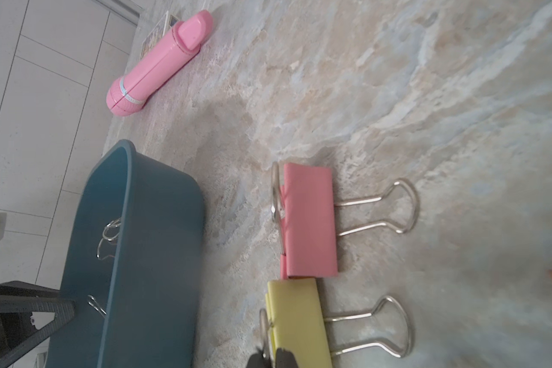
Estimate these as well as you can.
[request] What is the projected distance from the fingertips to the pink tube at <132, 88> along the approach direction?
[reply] 330 mm.
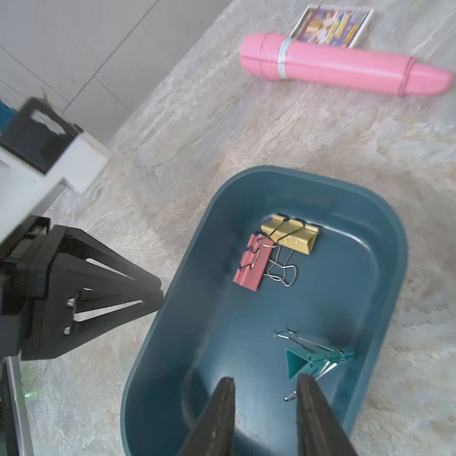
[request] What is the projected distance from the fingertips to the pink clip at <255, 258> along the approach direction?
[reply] 157 mm.
